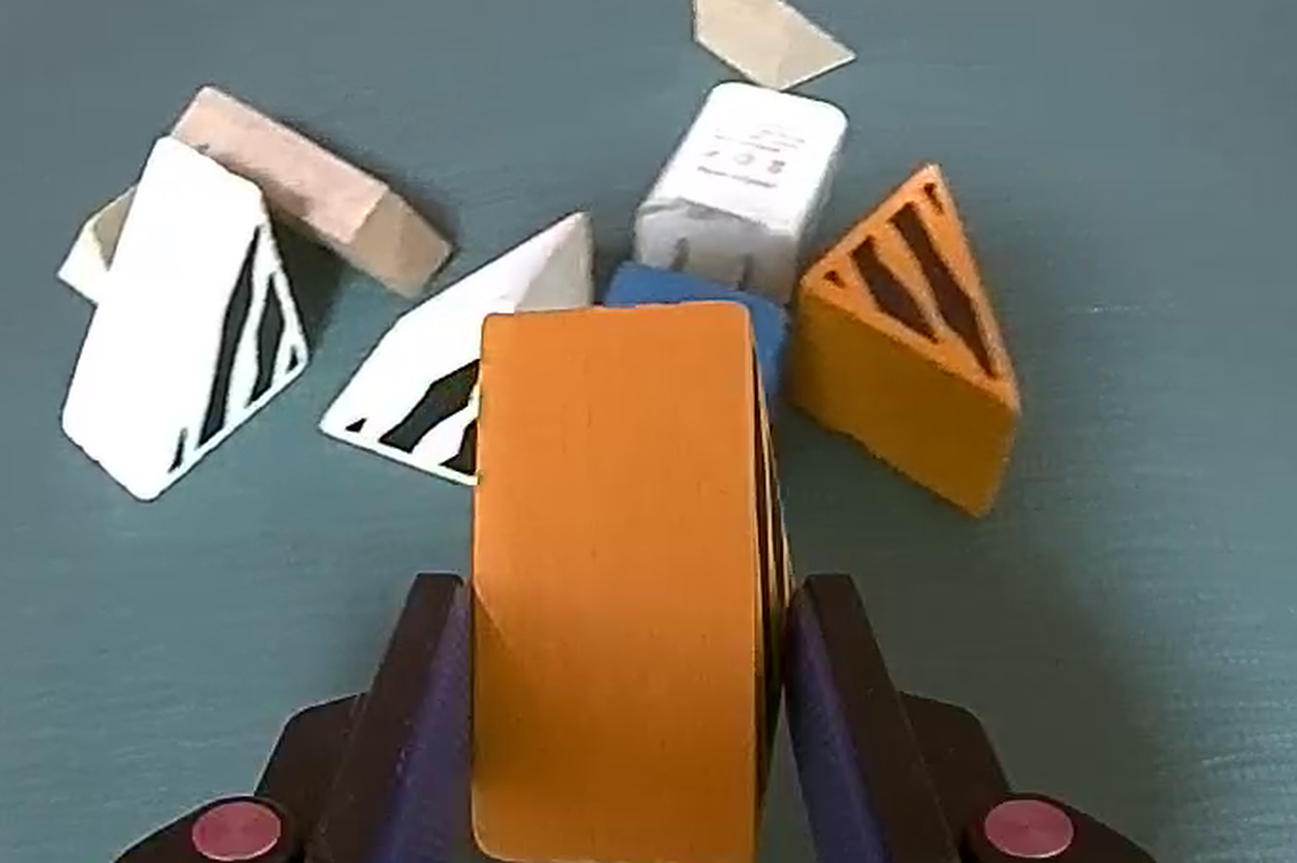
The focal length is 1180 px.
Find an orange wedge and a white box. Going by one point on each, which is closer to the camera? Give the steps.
Orange wedge: at (914, 344), depth ≈ 17.7 cm
White box: at (745, 182), depth ≈ 21.7 cm
Depths: 17.7 < 21.7
Closer: orange wedge
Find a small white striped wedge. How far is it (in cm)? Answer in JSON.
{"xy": [444, 382], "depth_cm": 18.5}
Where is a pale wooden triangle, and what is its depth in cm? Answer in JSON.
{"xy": [755, 20], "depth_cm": 26.8}
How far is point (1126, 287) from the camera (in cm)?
22.6
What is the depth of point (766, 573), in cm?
11.4
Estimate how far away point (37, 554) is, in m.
0.18
